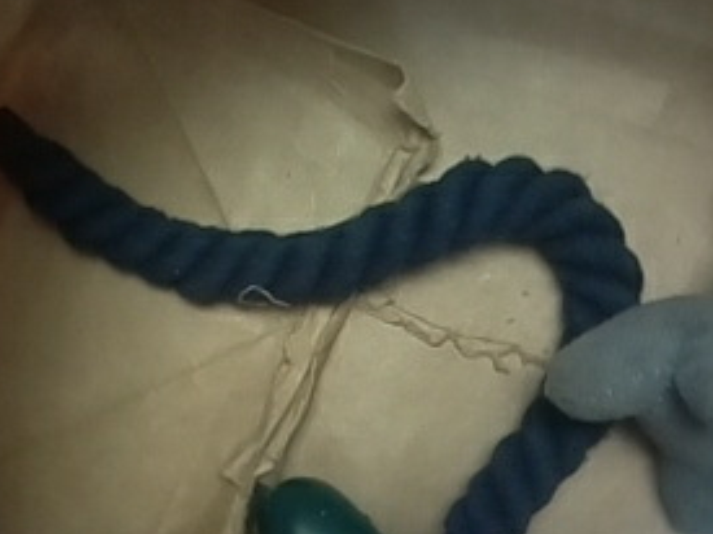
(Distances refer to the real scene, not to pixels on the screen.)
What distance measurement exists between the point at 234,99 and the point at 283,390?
7.0cm

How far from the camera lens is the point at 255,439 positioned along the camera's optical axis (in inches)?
7.59

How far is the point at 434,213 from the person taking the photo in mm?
184

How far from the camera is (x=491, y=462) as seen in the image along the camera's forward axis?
187 millimetres

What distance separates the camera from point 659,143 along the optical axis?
20.0cm

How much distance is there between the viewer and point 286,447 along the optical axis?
0.198 m

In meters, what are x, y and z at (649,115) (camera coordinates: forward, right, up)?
(0.200, 0.066, 0.034)

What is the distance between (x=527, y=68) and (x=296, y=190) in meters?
0.060

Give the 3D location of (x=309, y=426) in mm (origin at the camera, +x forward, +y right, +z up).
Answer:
(199, -11, -37)

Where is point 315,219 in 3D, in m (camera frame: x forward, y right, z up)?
(0.203, -0.010, 0.011)

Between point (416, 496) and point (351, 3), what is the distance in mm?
116

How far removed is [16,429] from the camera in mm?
200

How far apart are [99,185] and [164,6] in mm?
48

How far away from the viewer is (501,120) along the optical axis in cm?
20.2

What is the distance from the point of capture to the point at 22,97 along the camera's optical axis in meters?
0.206

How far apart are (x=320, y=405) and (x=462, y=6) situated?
9.8 cm

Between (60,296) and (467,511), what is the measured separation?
10.8cm

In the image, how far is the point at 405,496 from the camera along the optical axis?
19.7cm
